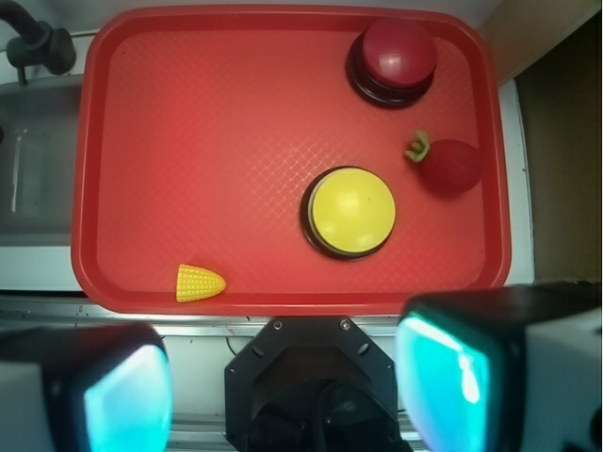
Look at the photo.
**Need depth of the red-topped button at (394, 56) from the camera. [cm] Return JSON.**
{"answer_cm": 26.4}

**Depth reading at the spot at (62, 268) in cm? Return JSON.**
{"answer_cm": 28.2}

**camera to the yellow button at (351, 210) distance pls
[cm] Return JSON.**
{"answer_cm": 25.6}

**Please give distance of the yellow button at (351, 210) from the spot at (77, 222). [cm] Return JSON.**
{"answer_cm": 24.1}

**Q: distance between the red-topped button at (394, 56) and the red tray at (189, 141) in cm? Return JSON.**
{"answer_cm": 20.0}

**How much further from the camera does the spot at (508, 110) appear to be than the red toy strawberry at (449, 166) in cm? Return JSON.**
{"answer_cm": 5.1}

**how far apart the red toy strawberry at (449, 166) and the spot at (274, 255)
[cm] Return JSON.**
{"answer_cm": 17.0}

